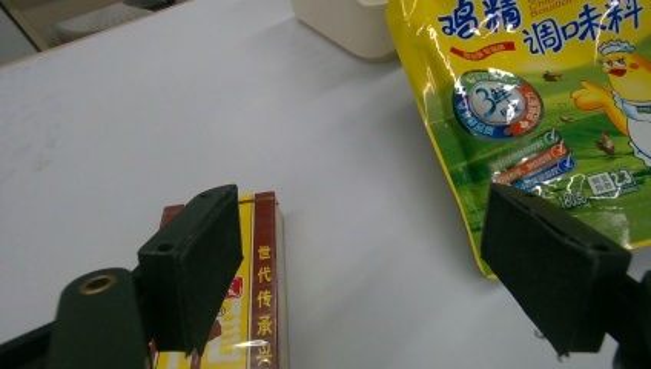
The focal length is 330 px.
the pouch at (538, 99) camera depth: 6.3 in.
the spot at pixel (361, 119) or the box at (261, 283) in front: The box at (261, 283).
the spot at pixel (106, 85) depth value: 11.5 in.
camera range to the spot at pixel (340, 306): 6.2 in.
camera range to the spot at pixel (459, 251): 6.6 in.
